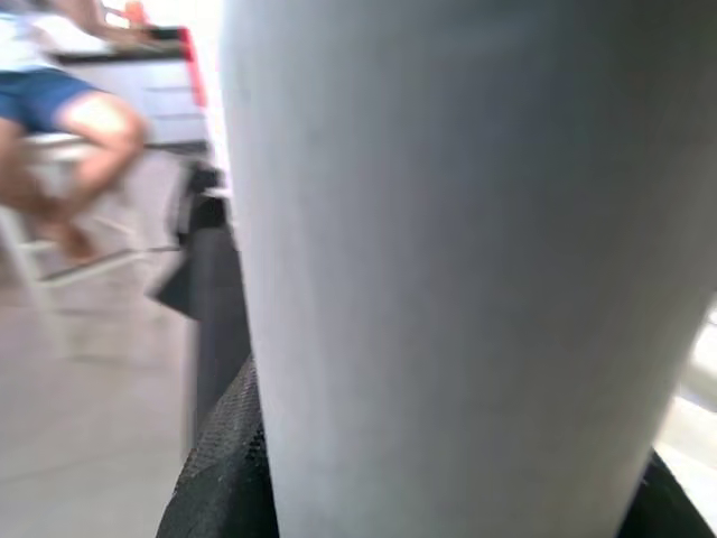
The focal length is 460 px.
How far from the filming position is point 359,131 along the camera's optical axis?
4.5 centimetres

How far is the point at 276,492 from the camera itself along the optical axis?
2.54 inches

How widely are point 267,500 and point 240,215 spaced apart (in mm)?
40

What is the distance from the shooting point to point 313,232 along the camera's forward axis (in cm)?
5.0

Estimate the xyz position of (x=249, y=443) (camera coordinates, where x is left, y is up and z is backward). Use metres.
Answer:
(0.016, -0.026, -0.065)

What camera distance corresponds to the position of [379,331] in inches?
2.01

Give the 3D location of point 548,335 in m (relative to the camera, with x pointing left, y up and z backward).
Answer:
(-0.021, -0.008, -0.050)

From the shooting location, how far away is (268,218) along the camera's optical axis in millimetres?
53

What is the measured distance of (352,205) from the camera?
47 millimetres

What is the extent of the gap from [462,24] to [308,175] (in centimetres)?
2.0

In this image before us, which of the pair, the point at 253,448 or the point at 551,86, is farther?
the point at 253,448

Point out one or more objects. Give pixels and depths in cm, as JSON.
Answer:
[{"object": "leg", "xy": [448, 257], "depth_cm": 4.7}]

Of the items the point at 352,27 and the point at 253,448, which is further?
the point at 253,448

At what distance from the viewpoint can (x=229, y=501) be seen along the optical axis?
0.198ft

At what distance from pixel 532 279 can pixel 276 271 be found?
0.095ft

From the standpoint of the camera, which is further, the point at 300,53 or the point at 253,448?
the point at 253,448

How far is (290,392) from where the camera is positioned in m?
0.06
